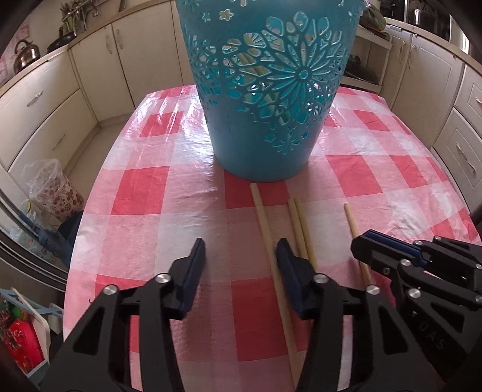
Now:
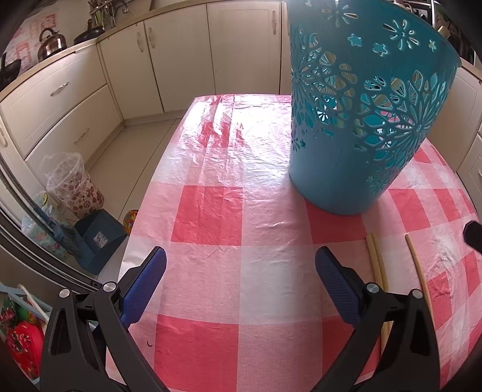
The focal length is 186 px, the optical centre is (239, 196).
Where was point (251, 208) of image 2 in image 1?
[174, 181]
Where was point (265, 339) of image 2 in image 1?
hidden
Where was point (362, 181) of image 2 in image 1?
[261, 142]
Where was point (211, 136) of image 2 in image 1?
[153, 126]
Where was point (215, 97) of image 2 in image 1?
[165, 91]
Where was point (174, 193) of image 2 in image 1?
[116, 177]
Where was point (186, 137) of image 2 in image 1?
[131, 130]
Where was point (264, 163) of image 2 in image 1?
[193, 143]
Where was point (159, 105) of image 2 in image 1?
[131, 104]
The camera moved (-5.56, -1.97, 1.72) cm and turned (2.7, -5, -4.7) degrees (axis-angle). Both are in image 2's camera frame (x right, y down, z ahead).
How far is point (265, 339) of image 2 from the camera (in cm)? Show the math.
Match in image 1: hidden, so can't triangulate
Depth ≈ 8.9 cm
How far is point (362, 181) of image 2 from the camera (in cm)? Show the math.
Match in image 1: (261, 142)
Lens distortion: too large to triangulate
Depth ≈ 10.8 cm
